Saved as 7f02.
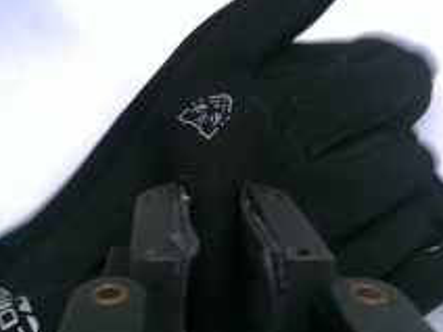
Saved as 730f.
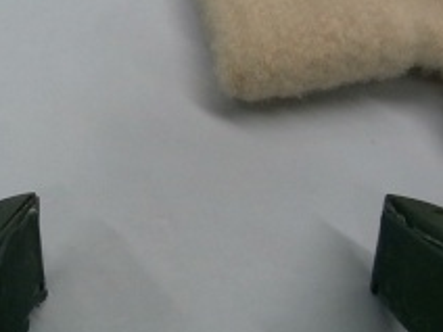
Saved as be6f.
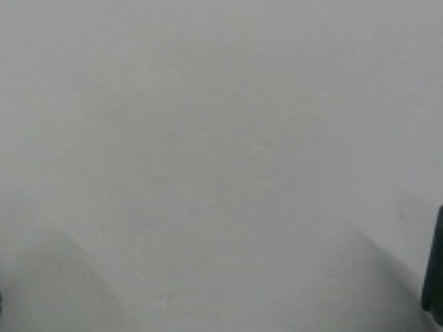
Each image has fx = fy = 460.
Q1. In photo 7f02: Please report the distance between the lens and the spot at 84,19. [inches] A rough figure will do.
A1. 9 inches.

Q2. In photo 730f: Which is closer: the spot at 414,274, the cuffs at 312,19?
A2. The spot at 414,274.

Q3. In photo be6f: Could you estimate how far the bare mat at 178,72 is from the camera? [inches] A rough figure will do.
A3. 5 inches.

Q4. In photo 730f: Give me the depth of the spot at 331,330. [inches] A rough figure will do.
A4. 4 inches.

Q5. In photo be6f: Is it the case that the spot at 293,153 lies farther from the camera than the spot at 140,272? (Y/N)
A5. Y.

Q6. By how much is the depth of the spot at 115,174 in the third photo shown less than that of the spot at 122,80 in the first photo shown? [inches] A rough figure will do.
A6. 4 inches.

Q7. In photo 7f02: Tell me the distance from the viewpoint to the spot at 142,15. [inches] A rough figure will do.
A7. 9 inches.

